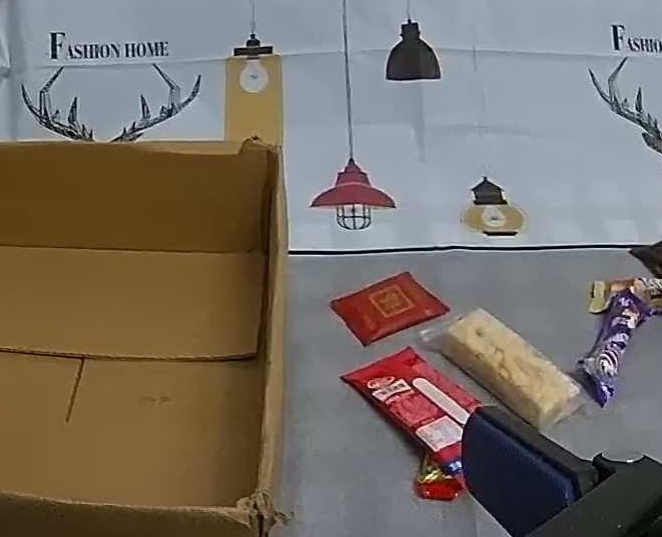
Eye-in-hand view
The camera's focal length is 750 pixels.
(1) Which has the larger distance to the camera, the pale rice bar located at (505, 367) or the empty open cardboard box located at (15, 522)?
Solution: the pale rice bar
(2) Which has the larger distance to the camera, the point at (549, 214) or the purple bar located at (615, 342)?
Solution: the point at (549, 214)
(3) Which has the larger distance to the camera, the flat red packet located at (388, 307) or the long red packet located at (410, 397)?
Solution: the flat red packet
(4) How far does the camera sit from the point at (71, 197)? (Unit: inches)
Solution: 23.7 inches
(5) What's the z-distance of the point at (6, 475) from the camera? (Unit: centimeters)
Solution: 42.8 centimeters
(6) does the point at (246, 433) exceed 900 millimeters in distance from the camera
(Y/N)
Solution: N
